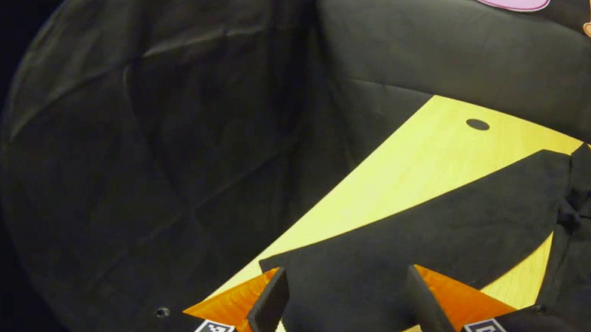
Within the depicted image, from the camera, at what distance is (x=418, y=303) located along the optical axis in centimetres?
9.3

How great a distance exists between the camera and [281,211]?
0.726 meters

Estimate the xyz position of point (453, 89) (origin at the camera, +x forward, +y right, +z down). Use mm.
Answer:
(513, 415, -243)

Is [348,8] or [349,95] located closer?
[348,8]

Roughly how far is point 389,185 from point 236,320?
245mm

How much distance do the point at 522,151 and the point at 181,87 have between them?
649mm

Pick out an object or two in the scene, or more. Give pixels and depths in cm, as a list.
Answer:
- black fabric sleeve (410, 249): 18.9 cm
- yellow wooden table (425, 159): 29.8 cm

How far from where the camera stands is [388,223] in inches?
8.75

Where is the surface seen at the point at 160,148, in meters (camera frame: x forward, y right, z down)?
(0.418, -0.270, -0.038)

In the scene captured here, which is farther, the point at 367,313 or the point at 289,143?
the point at 289,143

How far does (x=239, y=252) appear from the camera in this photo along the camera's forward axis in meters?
0.617

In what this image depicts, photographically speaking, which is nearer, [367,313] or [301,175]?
[367,313]

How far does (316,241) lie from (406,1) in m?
0.703

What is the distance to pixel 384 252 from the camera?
19.5 centimetres

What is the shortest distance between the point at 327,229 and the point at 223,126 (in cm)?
38.1

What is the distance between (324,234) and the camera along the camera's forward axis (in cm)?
23.3

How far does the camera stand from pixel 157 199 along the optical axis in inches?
16.90

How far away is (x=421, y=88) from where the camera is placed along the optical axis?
573 mm
